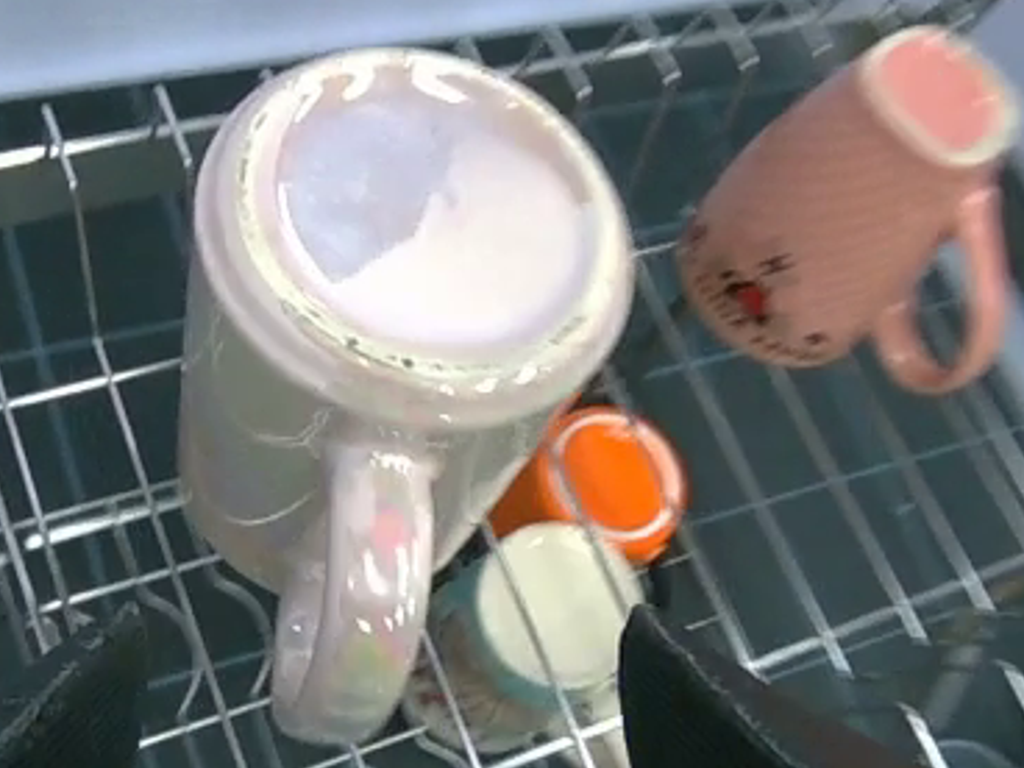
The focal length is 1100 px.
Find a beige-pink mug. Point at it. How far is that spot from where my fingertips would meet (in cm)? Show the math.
Where the fingertips would meet: at (381, 633), depth ~ 14.9 cm
Beige-pink mug: at (404, 299), depth ~ 19.4 cm
Ahead = object depth - fingertip depth = 19.4 - 14.9 = 4.5 cm
Right of the fingertips ~ 0.3 cm
Down from the fingertips ~ -5.4 cm
Straight-line distance = sqrt(ahead**2 + right**2 + down**2) = sqrt(4.5**2 + 0.3**2 + (-5.4)**2) = 7.0 cm
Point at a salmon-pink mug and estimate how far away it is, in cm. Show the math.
Position in the image: (847, 215)
Opposite edges: (828, 360), (893, 36)
Apparent size = sqrt((893 - 828)**2 + (360 - 36)**2) = 330 px
Real size ~ 9.6 cm
Distance = focal length * real size / apparent size = 1100 * 9.6 / 330 = 32.0 cm
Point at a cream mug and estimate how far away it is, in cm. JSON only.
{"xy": [549, 633], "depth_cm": 46.5}
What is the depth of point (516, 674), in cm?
46.1
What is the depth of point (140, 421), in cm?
66.3
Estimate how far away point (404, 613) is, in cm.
19.8
